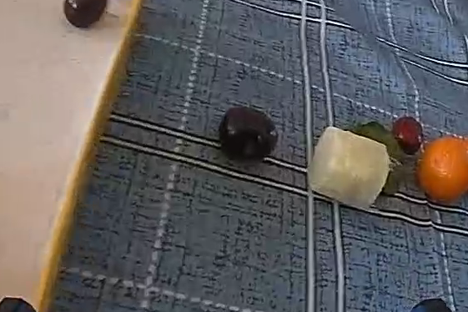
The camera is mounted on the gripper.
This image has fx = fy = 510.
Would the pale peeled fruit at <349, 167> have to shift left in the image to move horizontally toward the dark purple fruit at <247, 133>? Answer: Yes
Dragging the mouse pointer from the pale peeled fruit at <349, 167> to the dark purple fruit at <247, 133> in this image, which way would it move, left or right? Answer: Left
